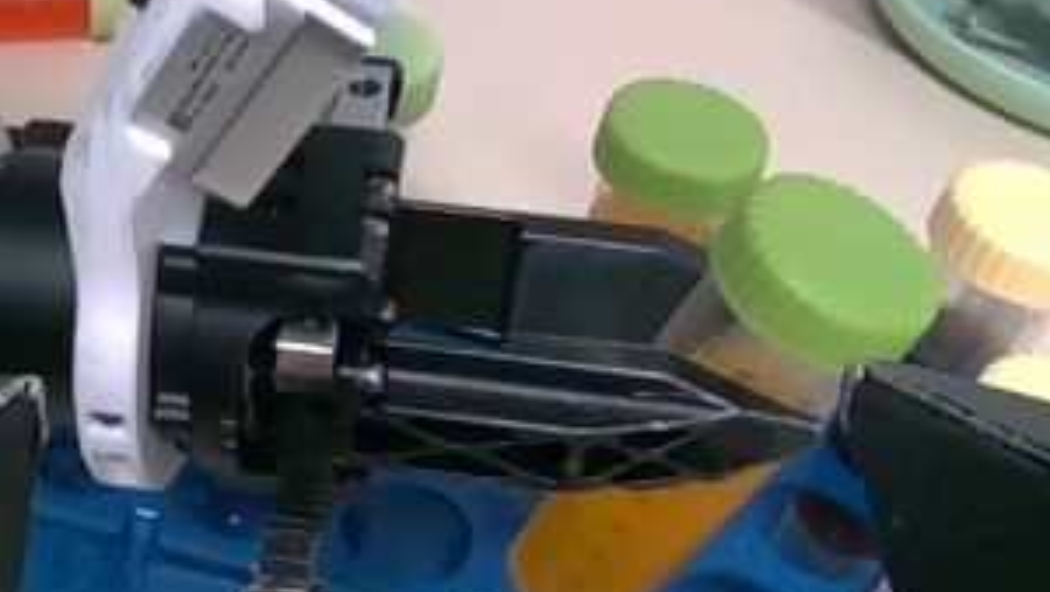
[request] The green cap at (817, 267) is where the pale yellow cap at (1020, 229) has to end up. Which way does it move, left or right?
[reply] left
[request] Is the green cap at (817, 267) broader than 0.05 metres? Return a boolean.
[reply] False
